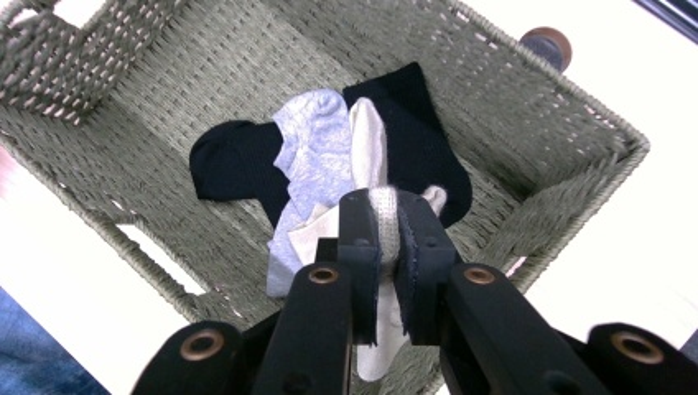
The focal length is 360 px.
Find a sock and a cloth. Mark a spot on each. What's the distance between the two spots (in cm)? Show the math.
Sock: pixel (234, 152), depth: about 32.6 cm
Cloth: pixel (313, 160), depth: about 31.1 cm
Offset across the image: about 7.4 cm
Depth offset = 32.6 - 31.1 = 1.5 cm
Straight-line distance = sqrt(offset across the image^2 + depth offset^2) = sqrt(7.4^2 + 1.5^2) = 7.6 cm
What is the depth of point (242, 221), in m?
0.336
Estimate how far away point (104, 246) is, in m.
0.352
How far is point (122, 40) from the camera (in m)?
0.321
